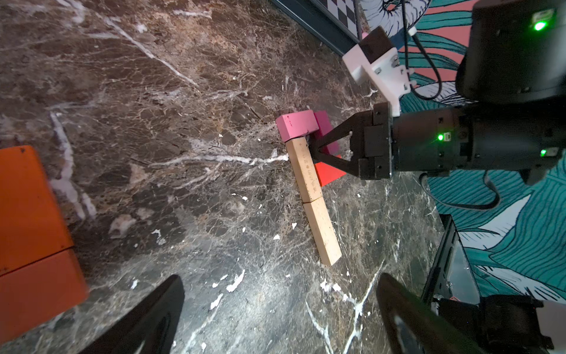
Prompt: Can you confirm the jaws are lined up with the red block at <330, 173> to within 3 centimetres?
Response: nope

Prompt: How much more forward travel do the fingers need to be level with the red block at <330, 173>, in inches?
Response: Looks like 7.0 inches.

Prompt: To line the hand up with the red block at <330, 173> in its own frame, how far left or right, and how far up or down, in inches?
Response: It's 2.8 inches to the right and 1.4 inches down in the gripper's frame.

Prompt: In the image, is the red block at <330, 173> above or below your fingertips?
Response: In the image, the red block at <330, 173> is above the fingertips.

